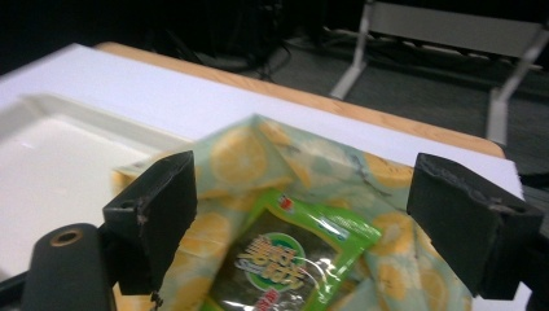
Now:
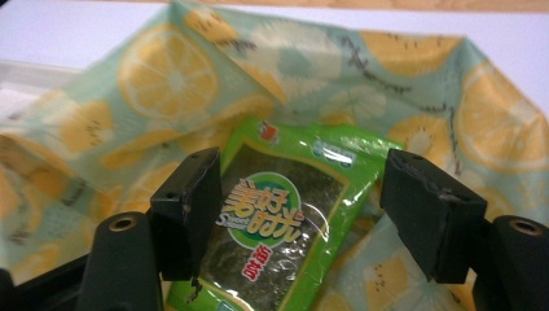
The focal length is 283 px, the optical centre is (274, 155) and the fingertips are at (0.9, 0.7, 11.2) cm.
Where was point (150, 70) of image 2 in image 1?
[231, 152]
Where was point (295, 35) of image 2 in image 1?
[326, 150]
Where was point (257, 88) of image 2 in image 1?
[289, 174]
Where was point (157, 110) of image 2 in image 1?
[225, 177]
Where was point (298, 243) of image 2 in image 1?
[300, 291]
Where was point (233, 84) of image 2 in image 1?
[275, 169]
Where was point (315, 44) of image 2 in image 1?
[336, 157]
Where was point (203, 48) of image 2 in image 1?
[263, 144]
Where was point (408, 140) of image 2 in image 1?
[385, 228]
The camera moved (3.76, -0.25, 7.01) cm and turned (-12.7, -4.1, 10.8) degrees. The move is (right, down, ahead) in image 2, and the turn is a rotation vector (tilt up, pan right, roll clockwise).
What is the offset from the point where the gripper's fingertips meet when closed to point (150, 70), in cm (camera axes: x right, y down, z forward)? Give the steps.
Match in image 1: (231, 152)
Lens distortion: small
Without the rotation = (231, 152) rotated by (12.7, 4.1, -10.8) degrees = (245, 95)
Disparity in x = 245 - 150 = 95 px
Pixels from centre = 245 - 274 = -29 px
Depth = (focal length * move right - pixels from centre * move ahead) / disparity = (283 * 3.76 - (-29) * 7.01) / 95 = (1064.08 - (-203.29)) / 95 = 1267.37 / 95 = 13.3 cm
Right of the camera = (x - centre x) * depth / focal length = (150 - 274) * 13.3 / 283 = -5.8 cm
Down from the camera = (y - centre y) * depth / focal length = (70 - 155) * 13.3 / 283 = -4.0 cm
From the fingertips = (right, down, depth) - fingertips = (-5.8, -4.0, 13.3) - (0.9, 0.7, 11.2) = (-6.7, -4.7, 2.1) cm
Would closing now pinch that exact spot? no
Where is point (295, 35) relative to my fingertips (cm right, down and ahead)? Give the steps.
Match in image 1: (326, 150)
Lens distortion: small
Without the rotation = (326, 150) rotated by (12.7, 4.1, -10.8) degrees = (341, 73)
Disparity in x = 341 - 295 = 46 px
Pixels from centre = 341 - 274 = 67 px
Depth = (focal length * move right - pixels from centre * move ahead) / disparity = (283 * 3.76 - 67 * 7.01) / 46 = (1064.08 - 469.67) / 46 = 594.41 / 46 = 12.9 cm
Right of the camera = (x - centre x) * depth / focal length = (295 - 274) * 12.9 / 283 = 1.0 cm
Down from the camera = (y - centre y) * depth / focal length = (35 - 155) * 12.9 / 283 = -5.5 cm
From the fingertips = (right, down, depth) - fingertips = (1.0, -5.5, 12.9) - (0.9, 0.7, 11.2) = (0.1, -6.2, 1.7) cm
Would closing now pinch that exact spot? no
